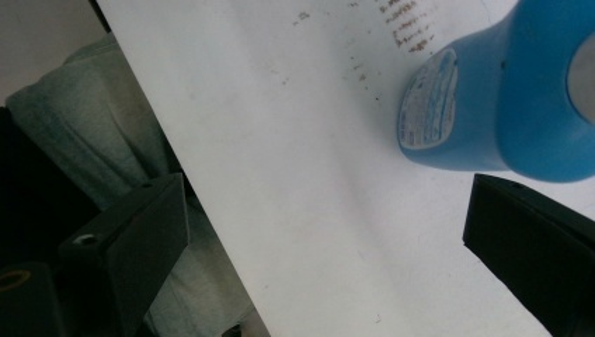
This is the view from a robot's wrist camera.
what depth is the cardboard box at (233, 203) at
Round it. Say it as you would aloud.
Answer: Not in this picture.
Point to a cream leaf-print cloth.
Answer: Cream leaf-print cloth not visible.
